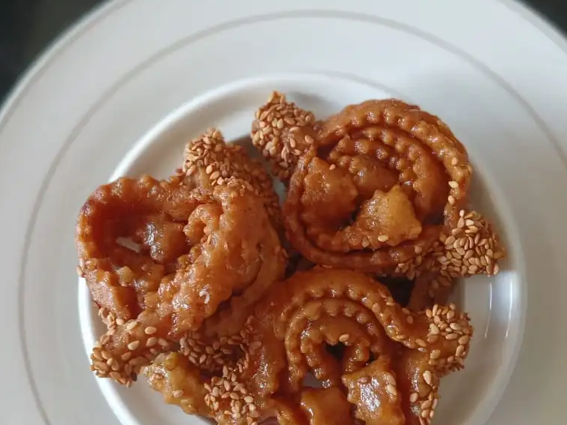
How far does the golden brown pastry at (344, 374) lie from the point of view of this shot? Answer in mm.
426mm
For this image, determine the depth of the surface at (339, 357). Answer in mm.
434mm
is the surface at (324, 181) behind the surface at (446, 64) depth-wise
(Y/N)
N
